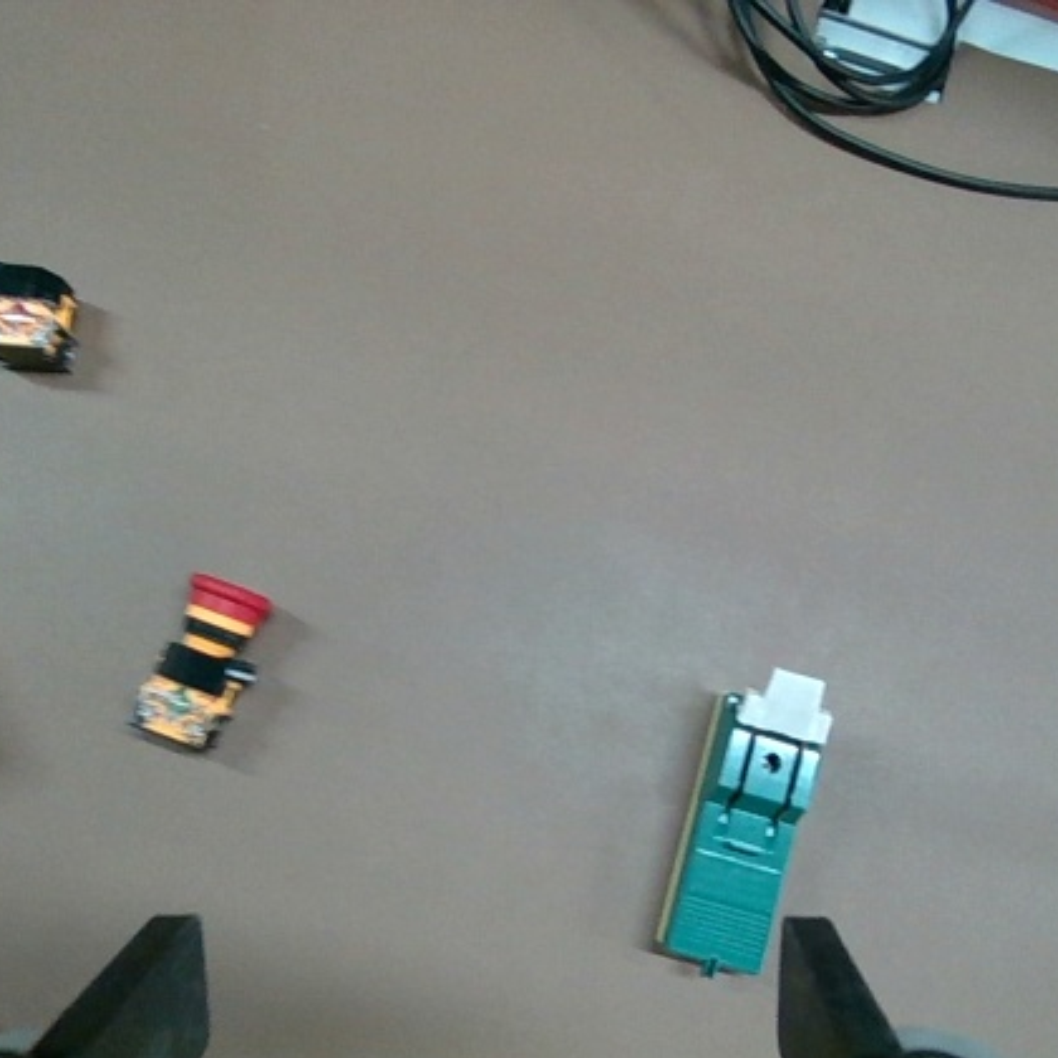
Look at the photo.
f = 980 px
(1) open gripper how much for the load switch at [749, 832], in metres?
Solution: 0.048
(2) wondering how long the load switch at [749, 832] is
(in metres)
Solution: 0.138
